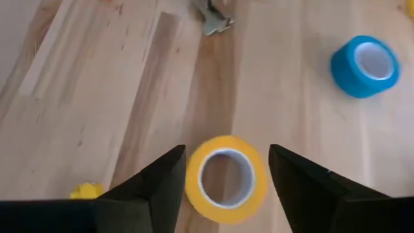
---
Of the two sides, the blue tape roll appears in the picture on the right.
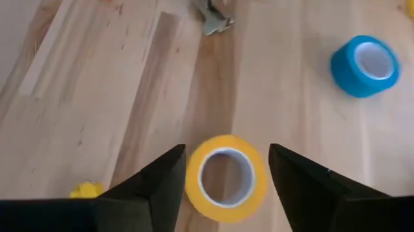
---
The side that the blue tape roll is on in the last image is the right.
